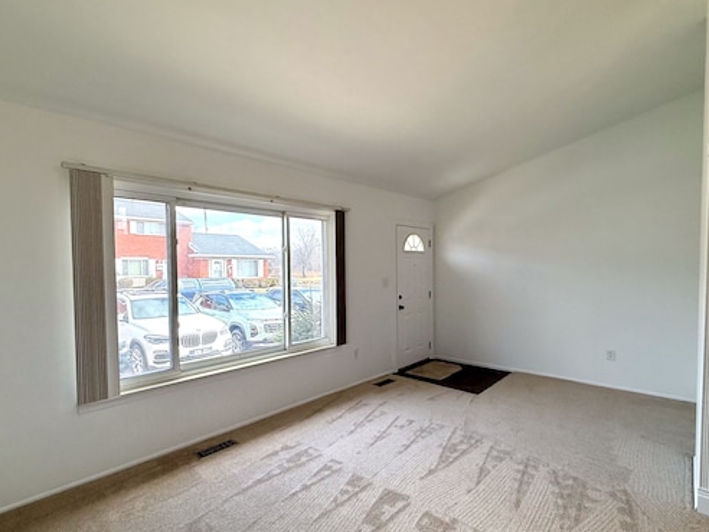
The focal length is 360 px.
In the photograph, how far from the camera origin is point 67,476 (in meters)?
2.19

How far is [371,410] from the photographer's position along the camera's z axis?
351 cm

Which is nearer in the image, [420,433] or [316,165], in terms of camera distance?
[420,433]

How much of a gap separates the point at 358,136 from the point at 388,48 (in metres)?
1.11

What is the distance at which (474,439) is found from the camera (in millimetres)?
2946

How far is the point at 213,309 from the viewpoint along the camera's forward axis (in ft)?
10.2

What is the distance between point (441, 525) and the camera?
76.0 inches

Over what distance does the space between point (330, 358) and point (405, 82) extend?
2783mm

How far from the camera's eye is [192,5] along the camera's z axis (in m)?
1.69

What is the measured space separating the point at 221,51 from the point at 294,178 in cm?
168

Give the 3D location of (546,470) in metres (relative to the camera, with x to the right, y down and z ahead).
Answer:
(1.32, 1.42, 2.51)

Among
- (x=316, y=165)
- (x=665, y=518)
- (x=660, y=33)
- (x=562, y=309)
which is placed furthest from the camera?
(x=562, y=309)

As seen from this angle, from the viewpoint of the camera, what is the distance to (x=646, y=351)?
406cm

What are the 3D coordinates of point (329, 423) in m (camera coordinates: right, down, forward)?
(-0.24, 1.42, 3.20)

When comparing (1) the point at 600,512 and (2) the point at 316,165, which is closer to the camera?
(1) the point at 600,512

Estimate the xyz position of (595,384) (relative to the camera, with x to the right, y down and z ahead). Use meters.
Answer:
(2.81, 1.40, 4.33)

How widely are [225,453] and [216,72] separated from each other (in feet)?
8.61

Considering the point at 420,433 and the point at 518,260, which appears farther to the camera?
the point at 518,260

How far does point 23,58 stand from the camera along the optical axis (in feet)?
5.91

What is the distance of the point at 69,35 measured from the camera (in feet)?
5.64

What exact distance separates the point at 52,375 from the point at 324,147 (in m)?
2.71

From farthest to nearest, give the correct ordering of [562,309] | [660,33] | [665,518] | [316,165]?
[562,309] > [316,165] > [660,33] > [665,518]

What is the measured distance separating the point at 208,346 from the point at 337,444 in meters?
1.37
